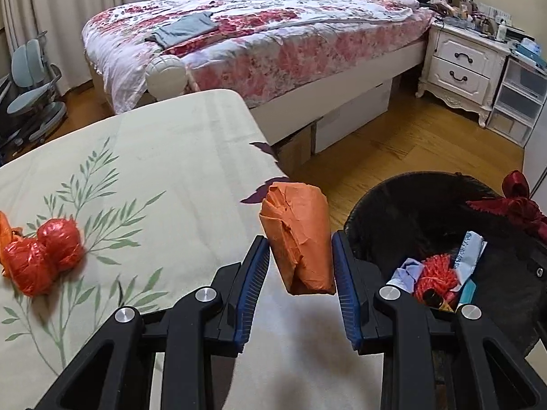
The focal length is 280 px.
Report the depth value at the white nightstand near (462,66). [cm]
approximately 138.9 cm
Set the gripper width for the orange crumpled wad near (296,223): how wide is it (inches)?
approximately 1.0 in
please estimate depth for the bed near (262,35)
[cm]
approximately 68.5 cm
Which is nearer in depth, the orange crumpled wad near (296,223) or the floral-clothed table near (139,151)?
the orange crumpled wad
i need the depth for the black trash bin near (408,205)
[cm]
approximately 35.2 cm
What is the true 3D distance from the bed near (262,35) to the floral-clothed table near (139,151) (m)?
approximately 0.558 m
